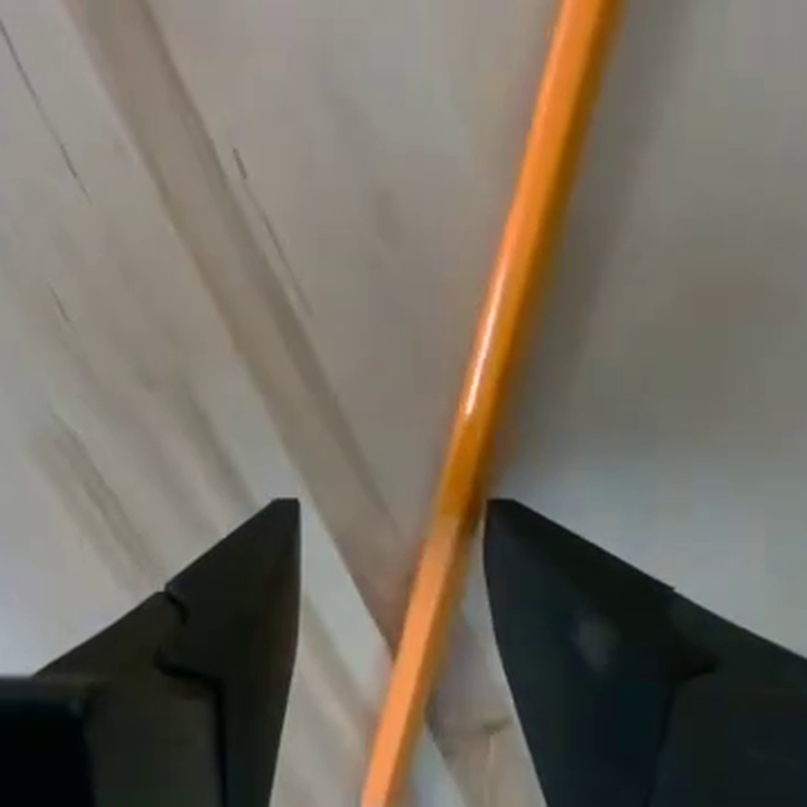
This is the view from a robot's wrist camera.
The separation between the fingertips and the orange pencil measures 5.6 cm.
